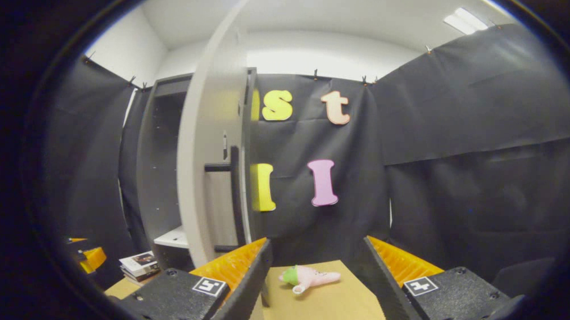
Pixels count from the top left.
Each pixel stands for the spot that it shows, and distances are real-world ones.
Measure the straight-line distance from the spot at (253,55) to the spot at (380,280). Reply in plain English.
Roughly 155.1 cm.

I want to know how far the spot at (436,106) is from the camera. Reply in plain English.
The spot at (436,106) sits about 61.3 cm away.

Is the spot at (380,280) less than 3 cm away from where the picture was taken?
nope

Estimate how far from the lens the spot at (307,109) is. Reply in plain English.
Around 106.6 cm.

